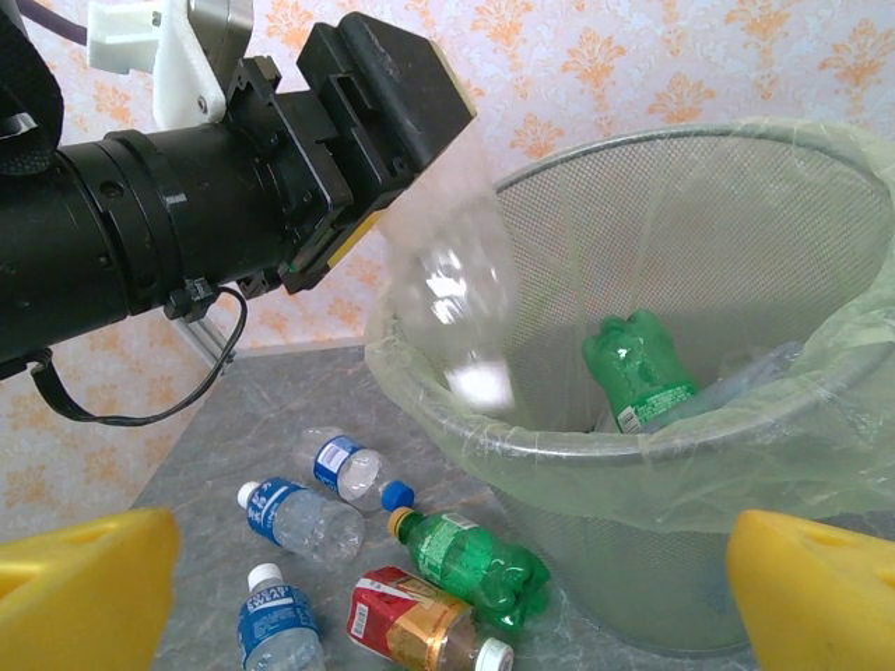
Question: Should the gripper be moved down or up in the picture so that it moves away from the Pocari Sweat bottle at (277, 628)?
Answer: up

Question: The green bottle at (457, 555): which way does the Pocari Sweat bottle at (277, 628) have to move to get there, right or left?
Answer: right

Question: Would the fingertips end up short of the Pocari Sweat bottle at (277, 628) if the gripper moved forward exactly 30 cm?
Answer: No.

